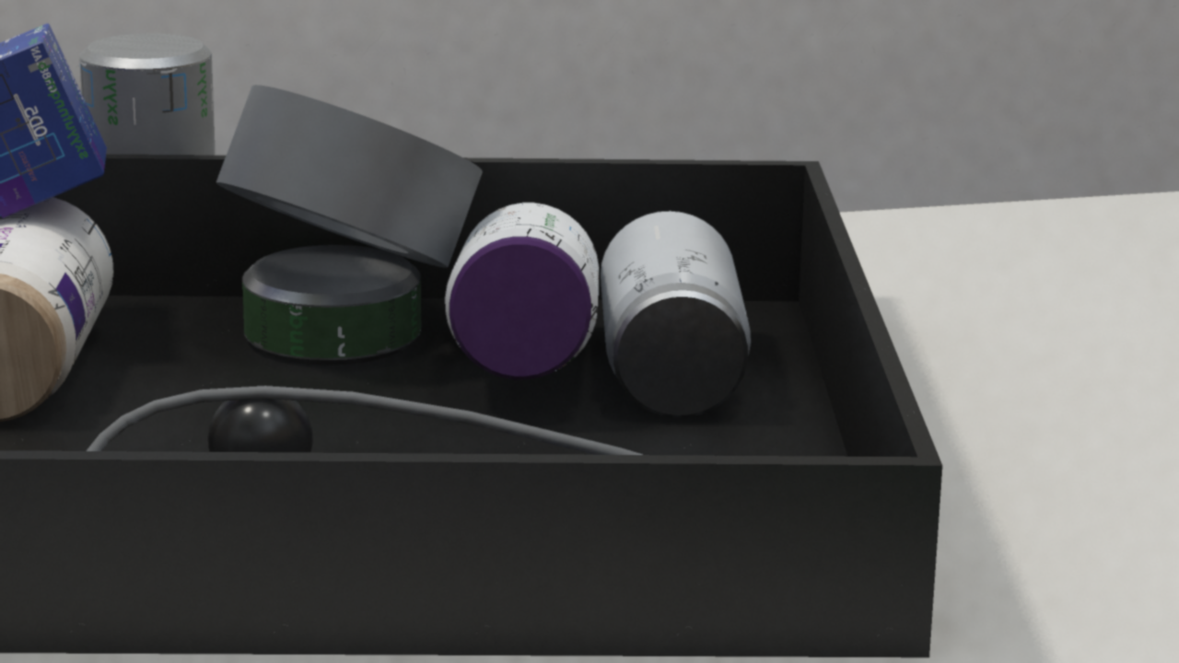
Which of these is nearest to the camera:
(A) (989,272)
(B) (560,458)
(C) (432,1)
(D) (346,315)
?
(B) (560,458)

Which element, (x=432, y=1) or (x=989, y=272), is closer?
(x=989, y=272)

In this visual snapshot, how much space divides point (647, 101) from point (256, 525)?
35.86 inches

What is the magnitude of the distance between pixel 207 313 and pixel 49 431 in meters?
0.17

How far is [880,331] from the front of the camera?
3.291ft

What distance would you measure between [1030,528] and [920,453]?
0.474ft

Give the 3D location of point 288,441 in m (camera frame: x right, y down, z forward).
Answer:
(-0.121, 0.044, 1.001)

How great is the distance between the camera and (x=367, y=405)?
1001 mm

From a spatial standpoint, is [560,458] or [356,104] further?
[356,104]

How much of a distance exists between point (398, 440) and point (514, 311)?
0.07 m

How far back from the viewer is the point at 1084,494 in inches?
40.91

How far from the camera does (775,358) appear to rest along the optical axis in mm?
1181

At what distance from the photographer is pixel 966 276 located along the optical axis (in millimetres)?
1316

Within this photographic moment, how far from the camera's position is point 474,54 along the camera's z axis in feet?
5.56

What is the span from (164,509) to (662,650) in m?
0.18

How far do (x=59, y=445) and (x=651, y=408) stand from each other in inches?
10.13

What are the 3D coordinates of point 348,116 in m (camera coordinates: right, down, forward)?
(-0.108, -0.096, 1.109)

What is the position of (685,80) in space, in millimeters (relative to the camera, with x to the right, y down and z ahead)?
(68, -176, 1740)

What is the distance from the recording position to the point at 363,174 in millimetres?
1109

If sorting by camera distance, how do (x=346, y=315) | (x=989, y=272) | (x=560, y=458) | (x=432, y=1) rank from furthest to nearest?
(x=432, y=1) > (x=989, y=272) > (x=346, y=315) > (x=560, y=458)

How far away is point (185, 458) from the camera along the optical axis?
0.86 metres

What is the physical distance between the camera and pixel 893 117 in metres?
1.79
